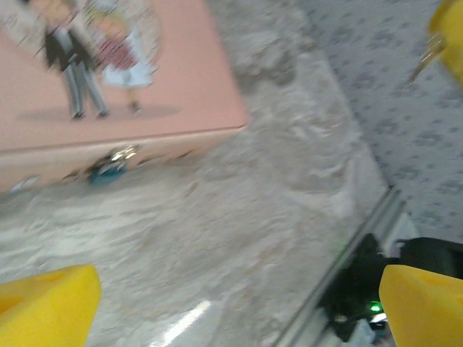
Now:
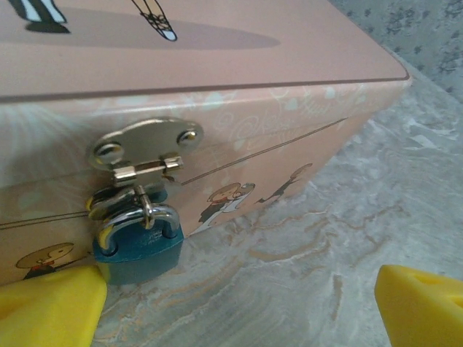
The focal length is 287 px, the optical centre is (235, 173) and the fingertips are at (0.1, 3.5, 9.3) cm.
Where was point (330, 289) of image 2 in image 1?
[190, 186]
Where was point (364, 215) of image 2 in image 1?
[228, 160]
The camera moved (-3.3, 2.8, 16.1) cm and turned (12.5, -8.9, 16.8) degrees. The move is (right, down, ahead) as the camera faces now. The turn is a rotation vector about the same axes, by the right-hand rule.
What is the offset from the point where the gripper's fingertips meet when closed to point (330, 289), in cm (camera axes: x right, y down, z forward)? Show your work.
In image 1: (190, 186)
Lens distortion: small
Without the rotation = (190, 186) rotated by (-12.5, 8.9, -16.8) degrees = (249, 256)
Disparity in x = 249 - 330 = -81 px
Pixels from centre = 249 - 235 = 14 px
Depth = (focal length × move right - pixels from centre × move ahead) / disparity = (287 × (-3.3) - 14 × 16.1) / (-81) = (-947.1 - 225.4) / (-81) = -1172.5 / (-81) = 14.5 cm
Right of the camera = (x - centre x) × depth / focal length = (330 - 235) × 14.5 / 287 = 4.8 cm
Down from the camera = (y - centre y) × depth / focal length = (289 - 173) × 14.5 / 287 = 5.9 cm
From the fingertips = (right, down, depth) - fingertips = (4.8, 5.9, 14.5) - (0.1, 3.5, 9.3) = (4.7, 2.4, 5.2) cm
Would closing now pinch that exact spot? no
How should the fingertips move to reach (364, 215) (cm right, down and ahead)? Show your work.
In image 1: (228, 160)
Lens distortion: small
Without the rotation = (228, 160) rotated by (-12.5, 8.9, -16.8) degrees = (278, 218)
Disparity in x = 278 - 364 = -86 px
Pixels from centre = 278 - 235 = 43 px
Depth = (focal length × move right - pixels from centre × move ahead) / disparity = (287 × (-3.3) - 43 × 16.1) / (-86) = (-947.1 - 692.3) / (-86) = -1639.4 / (-86) = 19.1 cm
Right of the camera = (x - centre x) × depth / focal length = (364 - 235) × 19.1 / 287 = 8.6 cm
Down from the camera = (y - centre y) × depth / focal length = (215 - 173) × 19.1 / 287 = 2.8 cm
From the fingertips = (right, down, depth) - fingertips = (8.6, 2.8, 19.1) - (0.1, 3.5, 9.3) = (8.5, -0.7, 9.8) cm
Would closing now pinch that exact spot? no
